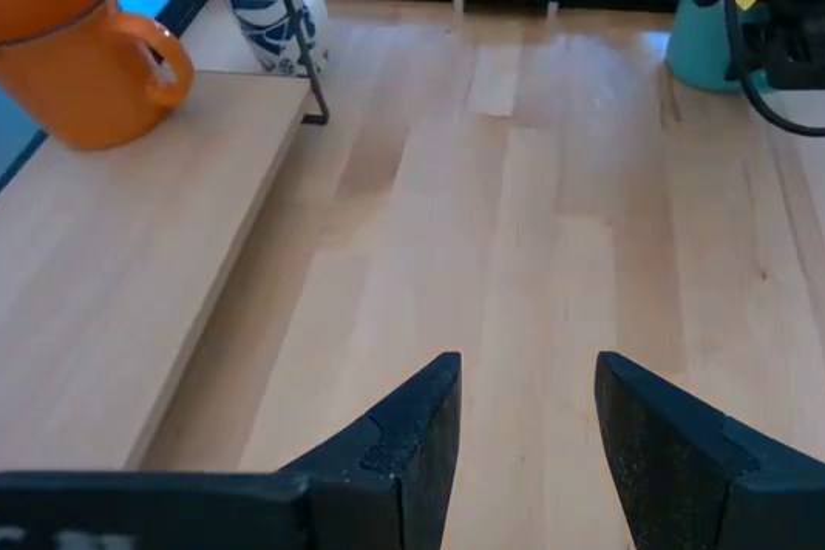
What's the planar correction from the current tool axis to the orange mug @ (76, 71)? Left by 29.7 cm and up by 7.6 cm.
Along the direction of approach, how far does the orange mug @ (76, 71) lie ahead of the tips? Around 28.2 cm.
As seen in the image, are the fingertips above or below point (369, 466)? Above.
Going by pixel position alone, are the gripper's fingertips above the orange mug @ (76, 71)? No.
